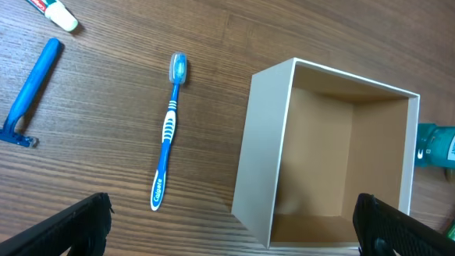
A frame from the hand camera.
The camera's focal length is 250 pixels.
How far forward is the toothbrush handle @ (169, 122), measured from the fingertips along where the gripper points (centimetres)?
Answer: 18.9 cm
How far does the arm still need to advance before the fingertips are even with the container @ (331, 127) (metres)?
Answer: 0.268 m
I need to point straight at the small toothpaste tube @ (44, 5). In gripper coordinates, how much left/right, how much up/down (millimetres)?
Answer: 187 mm to the left, 61 mm up
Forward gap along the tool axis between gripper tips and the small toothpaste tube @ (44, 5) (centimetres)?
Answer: 20.0 cm
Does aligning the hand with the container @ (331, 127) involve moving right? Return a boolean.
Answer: true
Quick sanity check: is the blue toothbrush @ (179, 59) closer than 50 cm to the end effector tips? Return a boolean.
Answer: true
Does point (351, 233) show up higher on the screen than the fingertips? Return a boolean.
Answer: false
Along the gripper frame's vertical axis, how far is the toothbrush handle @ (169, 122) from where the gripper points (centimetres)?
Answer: 6.3 cm down
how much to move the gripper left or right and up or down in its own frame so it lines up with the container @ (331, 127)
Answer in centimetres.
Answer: 14.9 cm to the right, 11.3 cm down
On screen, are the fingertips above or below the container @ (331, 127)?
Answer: below
